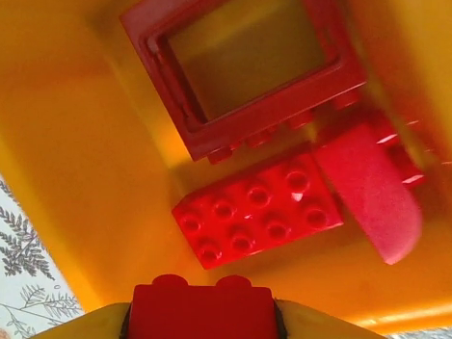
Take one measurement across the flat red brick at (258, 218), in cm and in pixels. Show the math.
Actual span ~ 3.3 cm
Opposite edges: (239, 173), (271, 247)
Span in pixels = sqrt((271 - 239)**2 + (247 - 173)**2) = 81 px
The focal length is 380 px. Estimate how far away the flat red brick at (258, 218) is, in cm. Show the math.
Depth = focal length * actual span / span in pixels = 380 * 3.3 / 81 = 15.5 cm
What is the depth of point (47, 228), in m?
0.114
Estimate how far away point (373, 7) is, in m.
0.084
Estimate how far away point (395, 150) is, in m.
0.117
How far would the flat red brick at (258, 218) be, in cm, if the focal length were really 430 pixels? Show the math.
Depth = focal length * actual span / span in pixels = 430 * 3.3 / 81 = 17.5 cm
